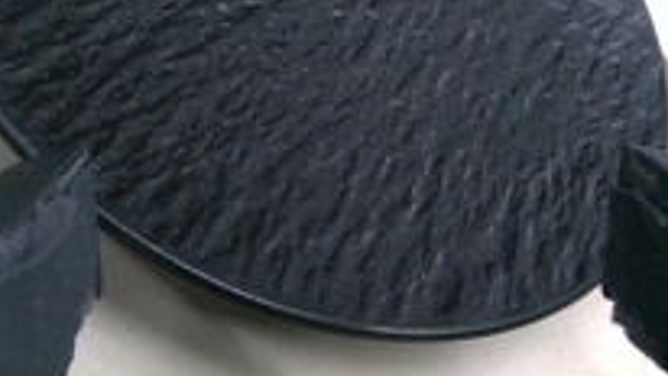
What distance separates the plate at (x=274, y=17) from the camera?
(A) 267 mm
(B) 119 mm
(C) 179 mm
(C) 179 mm
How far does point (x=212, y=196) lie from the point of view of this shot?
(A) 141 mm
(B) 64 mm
(A) 141 mm
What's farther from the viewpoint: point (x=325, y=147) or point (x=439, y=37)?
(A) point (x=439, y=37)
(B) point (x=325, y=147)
(A) point (x=439, y=37)
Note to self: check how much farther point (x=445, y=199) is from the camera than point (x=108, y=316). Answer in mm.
31 mm
